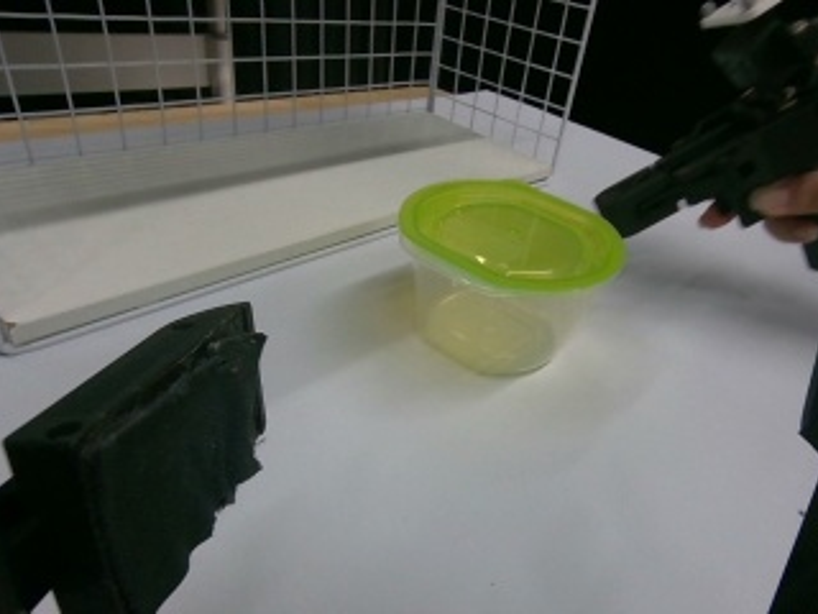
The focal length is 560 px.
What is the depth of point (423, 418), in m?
0.23
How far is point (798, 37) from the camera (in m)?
0.26
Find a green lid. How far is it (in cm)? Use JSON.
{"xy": [497, 228], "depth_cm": 28.3}
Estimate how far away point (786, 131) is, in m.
0.27
